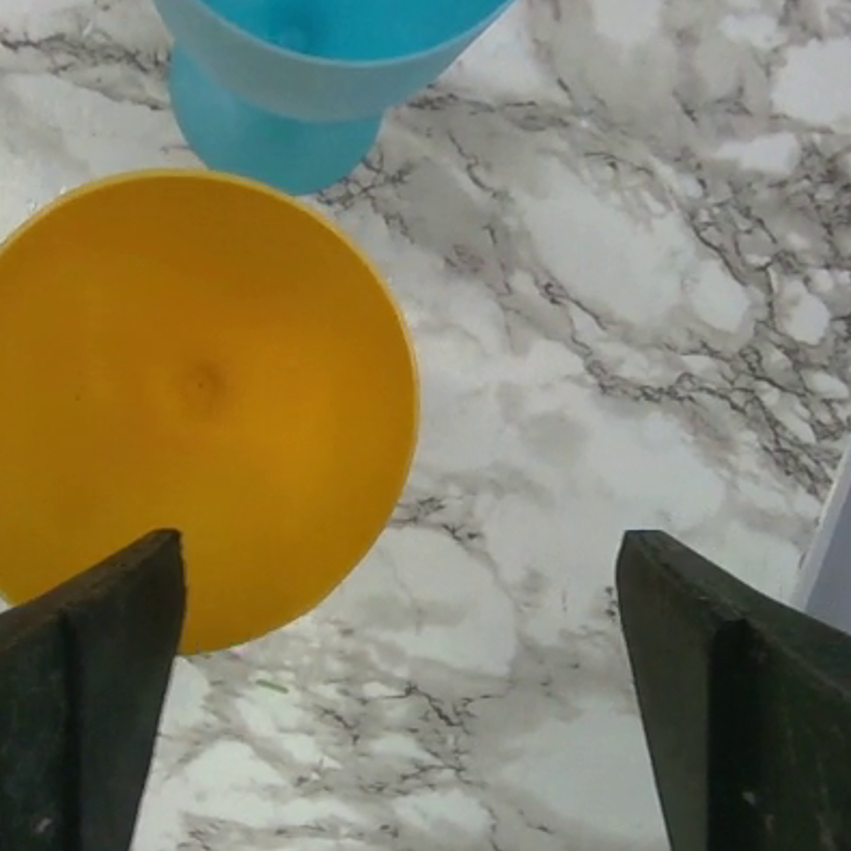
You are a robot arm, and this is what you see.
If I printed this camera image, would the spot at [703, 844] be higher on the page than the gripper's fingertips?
No
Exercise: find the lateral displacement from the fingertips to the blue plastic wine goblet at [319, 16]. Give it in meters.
0.026 m left
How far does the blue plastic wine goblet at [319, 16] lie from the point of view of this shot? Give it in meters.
About 0.246 m
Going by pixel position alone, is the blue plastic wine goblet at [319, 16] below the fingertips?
No
